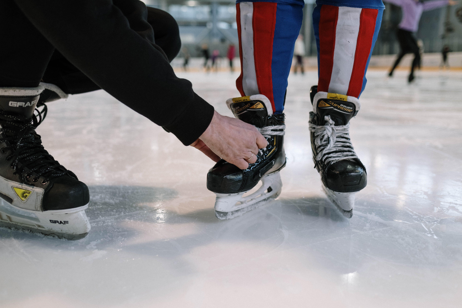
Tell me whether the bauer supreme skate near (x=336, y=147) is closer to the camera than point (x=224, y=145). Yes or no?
no
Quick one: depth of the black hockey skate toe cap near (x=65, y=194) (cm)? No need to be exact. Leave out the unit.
83
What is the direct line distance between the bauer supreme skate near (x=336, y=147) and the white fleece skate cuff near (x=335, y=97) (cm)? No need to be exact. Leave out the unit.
11
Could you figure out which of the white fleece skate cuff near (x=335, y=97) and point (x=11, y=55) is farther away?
white fleece skate cuff near (x=335, y=97)
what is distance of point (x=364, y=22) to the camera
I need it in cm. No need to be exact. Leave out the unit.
98
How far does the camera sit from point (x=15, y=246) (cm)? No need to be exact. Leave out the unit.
83
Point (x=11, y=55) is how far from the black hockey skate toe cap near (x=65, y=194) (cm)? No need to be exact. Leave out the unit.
25
